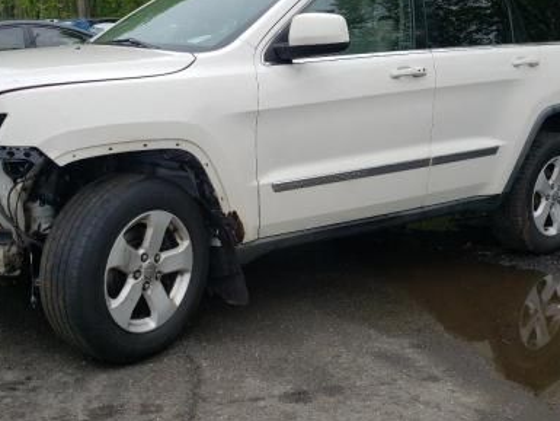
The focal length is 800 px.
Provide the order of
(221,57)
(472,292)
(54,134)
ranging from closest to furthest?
(54,134) → (221,57) → (472,292)

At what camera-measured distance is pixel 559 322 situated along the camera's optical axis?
14.5 ft

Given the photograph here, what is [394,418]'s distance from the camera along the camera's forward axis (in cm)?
328

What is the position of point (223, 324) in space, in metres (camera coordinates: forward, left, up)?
(4.21, 0.30, -0.60)

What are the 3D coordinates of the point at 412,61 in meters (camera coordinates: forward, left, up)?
(4.45, -0.73, 0.82)

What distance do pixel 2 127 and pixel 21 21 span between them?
6.00 m

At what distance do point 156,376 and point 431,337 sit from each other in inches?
57.0

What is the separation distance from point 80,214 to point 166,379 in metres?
0.83

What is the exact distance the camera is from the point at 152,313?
368 cm

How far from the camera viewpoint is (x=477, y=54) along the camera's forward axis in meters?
4.80

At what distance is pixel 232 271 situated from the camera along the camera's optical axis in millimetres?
3879

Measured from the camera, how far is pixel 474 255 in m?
5.59

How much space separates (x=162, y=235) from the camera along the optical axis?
3.63 meters

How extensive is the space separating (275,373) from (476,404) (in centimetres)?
87

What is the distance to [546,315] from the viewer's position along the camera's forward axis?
178 inches

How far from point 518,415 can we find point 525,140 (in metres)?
2.26

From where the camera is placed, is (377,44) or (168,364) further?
(377,44)

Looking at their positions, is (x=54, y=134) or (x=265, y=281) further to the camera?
(x=265, y=281)

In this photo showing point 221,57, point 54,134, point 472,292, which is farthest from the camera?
point 472,292

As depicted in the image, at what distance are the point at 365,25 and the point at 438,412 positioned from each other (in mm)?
2110

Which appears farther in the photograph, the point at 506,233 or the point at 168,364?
the point at 506,233

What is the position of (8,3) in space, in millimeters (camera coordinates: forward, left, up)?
(37270, 13026, 9900)

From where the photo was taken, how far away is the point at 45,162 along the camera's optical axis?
3.29 metres
